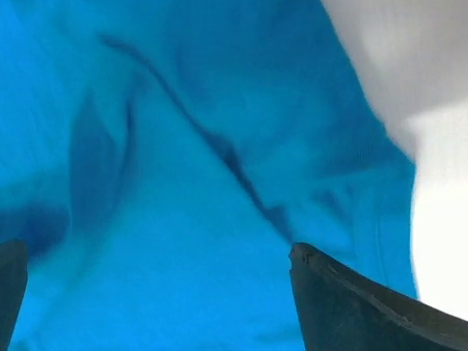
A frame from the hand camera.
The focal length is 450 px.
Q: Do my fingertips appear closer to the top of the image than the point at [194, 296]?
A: Yes.
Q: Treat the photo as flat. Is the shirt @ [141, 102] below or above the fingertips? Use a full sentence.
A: In the photo, the shirt @ [141, 102] is above the fingertips.
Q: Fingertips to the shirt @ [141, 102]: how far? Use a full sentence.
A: From the end effector fingertips to the shirt @ [141, 102] it is 4.9 cm.
